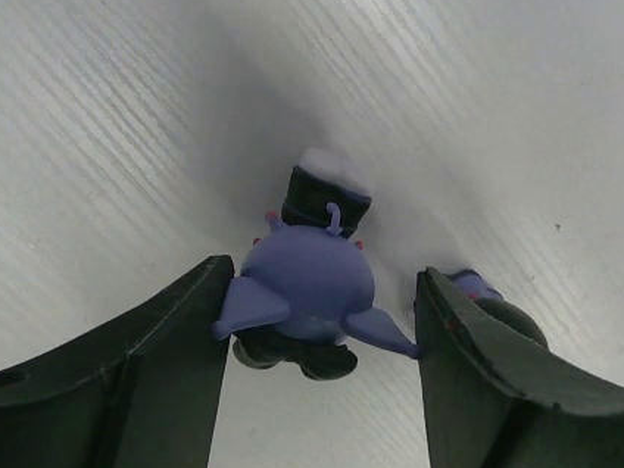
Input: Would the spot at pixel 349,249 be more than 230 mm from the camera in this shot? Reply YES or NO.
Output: NO
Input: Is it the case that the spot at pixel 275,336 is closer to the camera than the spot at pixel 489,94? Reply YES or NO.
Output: YES
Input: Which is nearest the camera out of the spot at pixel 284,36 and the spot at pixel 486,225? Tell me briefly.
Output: Should be the spot at pixel 284,36.
